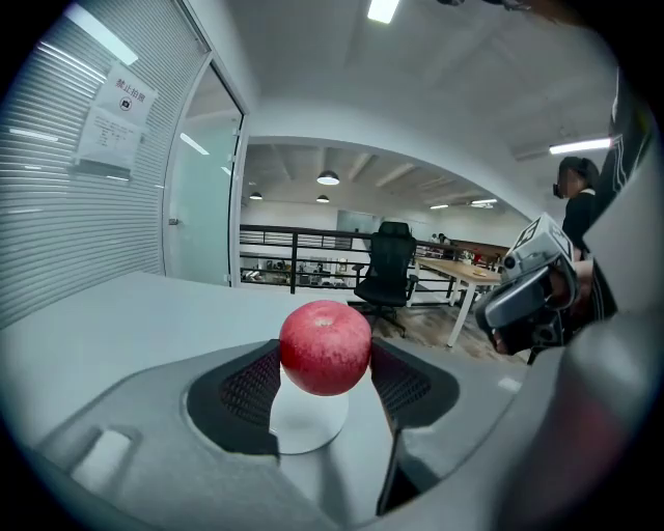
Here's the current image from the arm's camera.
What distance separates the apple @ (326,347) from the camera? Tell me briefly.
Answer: That's 8.0 centimetres.
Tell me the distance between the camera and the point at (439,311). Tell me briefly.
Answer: 199.9 centimetres from the camera.
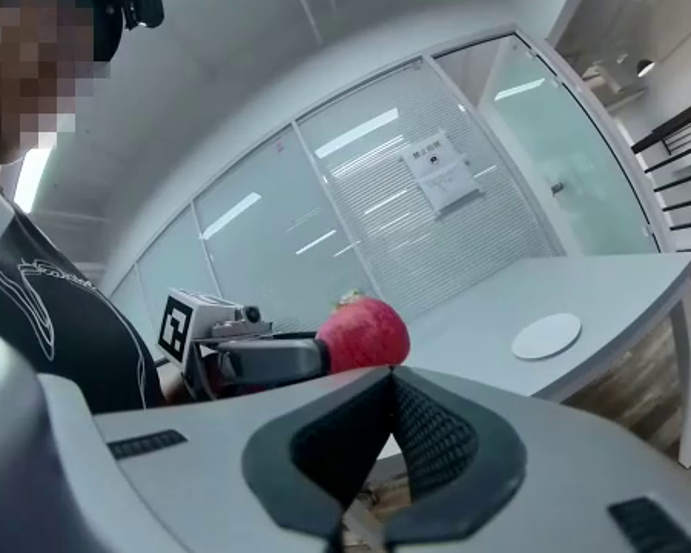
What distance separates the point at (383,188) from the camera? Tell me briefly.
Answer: That's 137.9 centimetres.
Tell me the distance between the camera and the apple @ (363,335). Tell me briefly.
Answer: 16.9 centimetres from the camera.
